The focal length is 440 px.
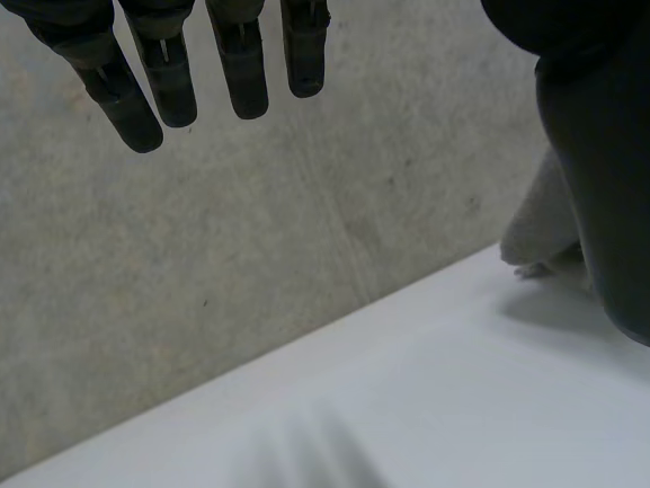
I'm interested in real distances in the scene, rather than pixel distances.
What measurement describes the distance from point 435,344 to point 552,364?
125mm

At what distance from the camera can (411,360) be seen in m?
0.42

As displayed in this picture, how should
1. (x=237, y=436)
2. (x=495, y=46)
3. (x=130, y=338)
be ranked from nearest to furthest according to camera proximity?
(x=237, y=436), (x=130, y=338), (x=495, y=46)

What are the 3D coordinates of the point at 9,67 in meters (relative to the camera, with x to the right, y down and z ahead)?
(-0.380, -0.213, 0.526)

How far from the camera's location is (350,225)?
637 millimetres

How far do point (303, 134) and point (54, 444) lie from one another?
0.52 meters

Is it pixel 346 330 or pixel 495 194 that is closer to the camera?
pixel 346 330

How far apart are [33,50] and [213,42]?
21.6 cm

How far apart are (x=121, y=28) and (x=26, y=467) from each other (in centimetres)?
56.9

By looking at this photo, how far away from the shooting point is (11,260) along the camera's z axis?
1.747 ft

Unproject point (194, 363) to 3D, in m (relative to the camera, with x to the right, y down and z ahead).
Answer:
(-0.177, 0.162, 0.589)

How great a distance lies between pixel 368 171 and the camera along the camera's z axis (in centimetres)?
64.2

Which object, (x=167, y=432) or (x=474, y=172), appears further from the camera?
(x=474, y=172)

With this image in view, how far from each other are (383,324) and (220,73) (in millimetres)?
388

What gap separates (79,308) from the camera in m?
0.55

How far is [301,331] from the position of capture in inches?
24.50

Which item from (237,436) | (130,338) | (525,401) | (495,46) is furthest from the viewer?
(495,46)

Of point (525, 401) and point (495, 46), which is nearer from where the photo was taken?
point (525, 401)

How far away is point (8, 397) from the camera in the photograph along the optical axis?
536 millimetres

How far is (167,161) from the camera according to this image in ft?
1.88

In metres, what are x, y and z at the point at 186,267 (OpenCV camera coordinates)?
(-0.184, 0.032, 0.583)

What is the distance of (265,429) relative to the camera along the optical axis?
0.40 m

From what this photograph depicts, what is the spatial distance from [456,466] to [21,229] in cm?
55.0
